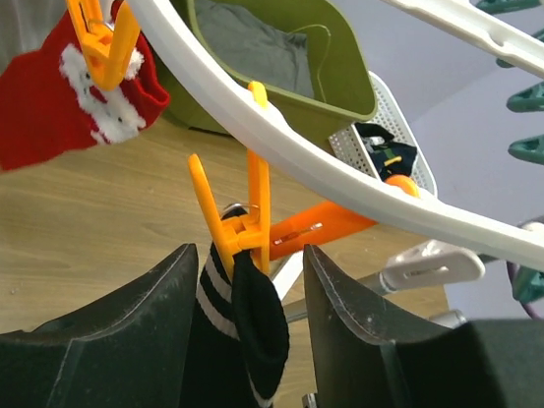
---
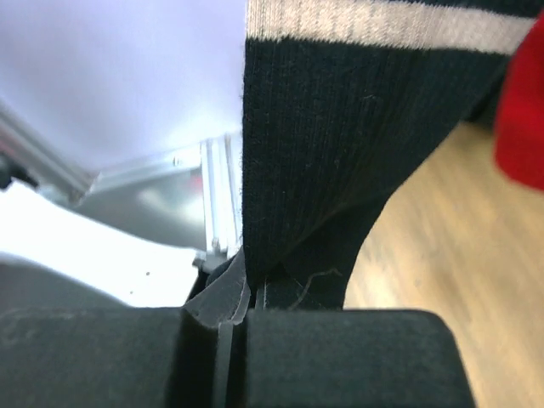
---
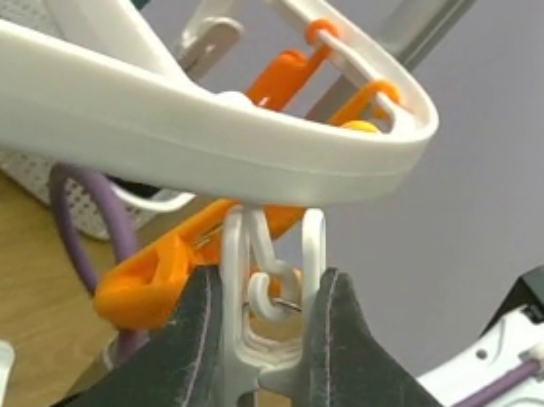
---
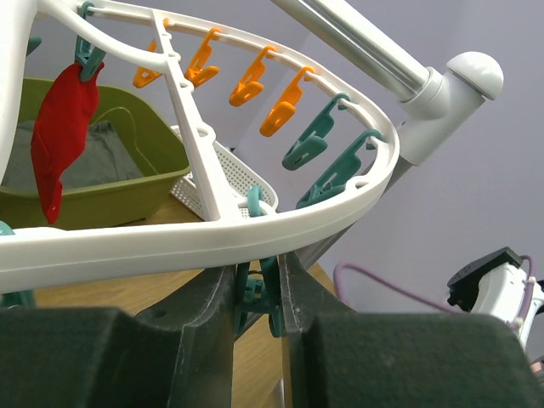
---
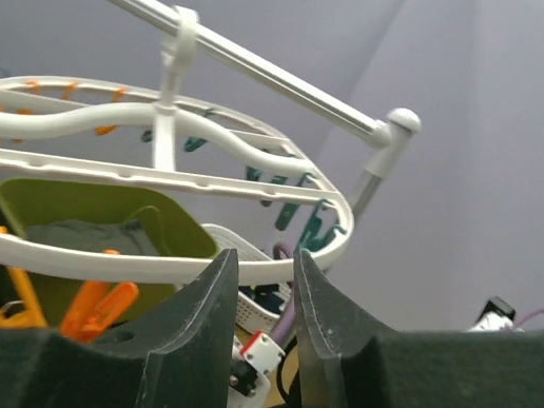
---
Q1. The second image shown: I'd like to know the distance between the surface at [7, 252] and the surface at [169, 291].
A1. 137 millimeters.

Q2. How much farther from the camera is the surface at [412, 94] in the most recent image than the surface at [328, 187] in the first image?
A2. 972 millimeters.

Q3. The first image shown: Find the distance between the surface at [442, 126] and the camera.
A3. 1081 millimeters.

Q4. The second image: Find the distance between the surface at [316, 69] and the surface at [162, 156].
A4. 506 millimeters.

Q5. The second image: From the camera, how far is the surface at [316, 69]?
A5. 63 millimeters.

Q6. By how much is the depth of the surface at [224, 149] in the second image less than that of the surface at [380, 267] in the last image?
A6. 567 millimeters.

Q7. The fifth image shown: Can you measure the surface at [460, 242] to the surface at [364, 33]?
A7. 620 millimeters.

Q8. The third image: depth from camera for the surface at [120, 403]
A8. 85 millimeters.

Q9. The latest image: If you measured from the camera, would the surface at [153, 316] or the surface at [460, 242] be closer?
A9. The surface at [153, 316].

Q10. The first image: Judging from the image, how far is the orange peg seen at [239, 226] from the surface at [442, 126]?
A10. 1076 millimeters.

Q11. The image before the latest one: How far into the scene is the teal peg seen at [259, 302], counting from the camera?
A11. 124 millimeters.

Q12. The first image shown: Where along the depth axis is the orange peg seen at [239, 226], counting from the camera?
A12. 150 millimeters.

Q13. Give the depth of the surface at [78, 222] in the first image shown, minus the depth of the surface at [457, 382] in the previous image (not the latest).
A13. 434 millimeters.

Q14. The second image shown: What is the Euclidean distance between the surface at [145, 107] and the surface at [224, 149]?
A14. 127 millimeters.

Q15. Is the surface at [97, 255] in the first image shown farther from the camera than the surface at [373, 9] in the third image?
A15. No.

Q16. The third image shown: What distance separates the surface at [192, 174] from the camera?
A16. 122 millimeters.

